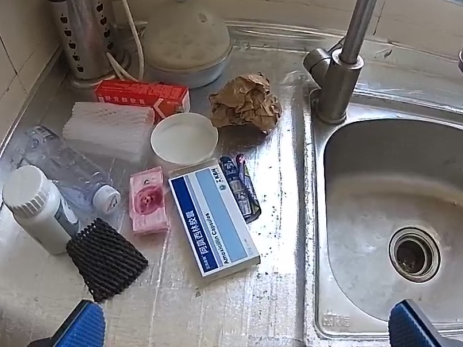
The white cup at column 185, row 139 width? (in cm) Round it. 9 centimeters
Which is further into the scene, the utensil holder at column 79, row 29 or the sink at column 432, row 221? the sink
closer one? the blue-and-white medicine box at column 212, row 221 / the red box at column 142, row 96 the blue-and-white medicine box
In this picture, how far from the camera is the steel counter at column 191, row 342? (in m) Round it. 0.35 meters
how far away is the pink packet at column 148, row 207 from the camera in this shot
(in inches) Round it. 16 inches
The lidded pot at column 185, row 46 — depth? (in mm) 462 millimeters
